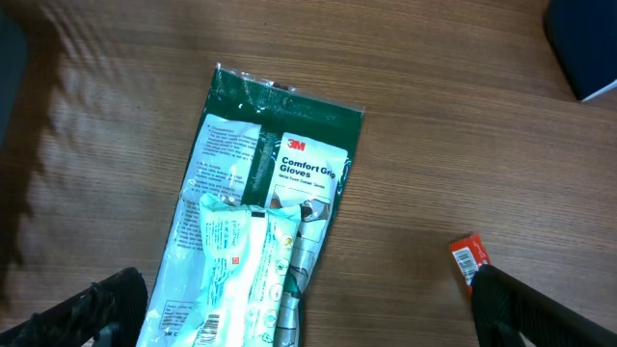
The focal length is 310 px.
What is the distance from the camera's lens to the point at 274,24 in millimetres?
300

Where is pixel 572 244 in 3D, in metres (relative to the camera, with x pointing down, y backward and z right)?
(0.070, -0.311, 0.264)

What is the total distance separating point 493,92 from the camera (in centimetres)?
32.0

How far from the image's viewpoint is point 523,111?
0.322m

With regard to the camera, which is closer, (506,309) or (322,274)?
(506,309)

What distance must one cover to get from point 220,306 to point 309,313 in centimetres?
8.2

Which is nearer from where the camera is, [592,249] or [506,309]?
[506,309]

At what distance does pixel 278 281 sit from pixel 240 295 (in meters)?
0.030

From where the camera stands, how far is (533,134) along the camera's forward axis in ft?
1.049

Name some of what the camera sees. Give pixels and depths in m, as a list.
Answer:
- green glove packet (275, 183): 0.269 m
- pale packet (241, 280): 0.234 m

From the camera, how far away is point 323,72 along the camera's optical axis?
0.985 ft

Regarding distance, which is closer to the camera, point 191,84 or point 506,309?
point 506,309

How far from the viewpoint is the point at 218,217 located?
234 mm

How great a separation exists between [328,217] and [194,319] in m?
0.130

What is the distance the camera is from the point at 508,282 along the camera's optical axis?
0.265 feet

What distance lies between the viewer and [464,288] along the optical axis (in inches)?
11.51

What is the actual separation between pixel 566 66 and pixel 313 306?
0.359m

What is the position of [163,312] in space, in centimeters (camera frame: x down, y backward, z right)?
(10.7, -24.1, -11.3)
